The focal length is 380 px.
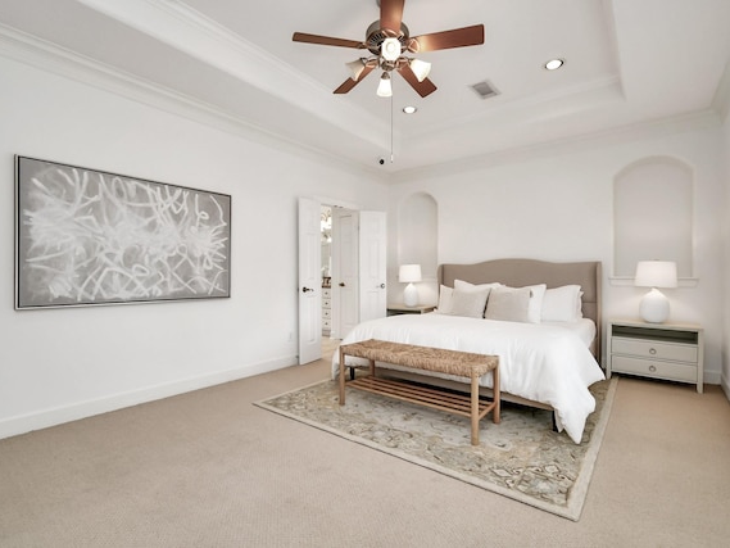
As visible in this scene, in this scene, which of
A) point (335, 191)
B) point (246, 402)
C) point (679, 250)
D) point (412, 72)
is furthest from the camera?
point (335, 191)

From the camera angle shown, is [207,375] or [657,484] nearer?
[657,484]

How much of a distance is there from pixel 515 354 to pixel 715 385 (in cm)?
260

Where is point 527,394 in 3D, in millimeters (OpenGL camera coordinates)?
(1201, -887, -2758)

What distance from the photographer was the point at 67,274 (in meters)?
3.07

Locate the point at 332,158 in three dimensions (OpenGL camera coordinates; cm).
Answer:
(-44, 162, -539)

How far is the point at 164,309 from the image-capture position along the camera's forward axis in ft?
12.1

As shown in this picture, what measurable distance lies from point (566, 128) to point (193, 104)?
4.03m

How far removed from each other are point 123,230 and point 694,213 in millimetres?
5629

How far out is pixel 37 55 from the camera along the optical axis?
292 centimetres

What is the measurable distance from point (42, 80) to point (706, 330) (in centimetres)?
643

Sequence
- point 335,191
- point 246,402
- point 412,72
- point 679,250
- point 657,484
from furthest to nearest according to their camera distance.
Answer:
point 335,191 > point 679,250 > point 246,402 > point 412,72 > point 657,484

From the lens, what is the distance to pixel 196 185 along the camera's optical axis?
12.9ft

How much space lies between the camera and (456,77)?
12.0ft

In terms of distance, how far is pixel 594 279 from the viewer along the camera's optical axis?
4.44 meters

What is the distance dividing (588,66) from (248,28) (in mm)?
2953

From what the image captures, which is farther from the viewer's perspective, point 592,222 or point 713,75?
point 592,222

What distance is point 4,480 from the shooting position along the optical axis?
223cm

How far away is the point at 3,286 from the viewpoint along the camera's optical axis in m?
2.82

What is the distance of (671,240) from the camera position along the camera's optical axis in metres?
4.20

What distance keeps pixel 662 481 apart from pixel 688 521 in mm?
348

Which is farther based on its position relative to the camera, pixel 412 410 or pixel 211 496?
pixel 412 410

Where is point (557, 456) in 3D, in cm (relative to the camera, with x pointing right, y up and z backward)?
(122, -115, -236)
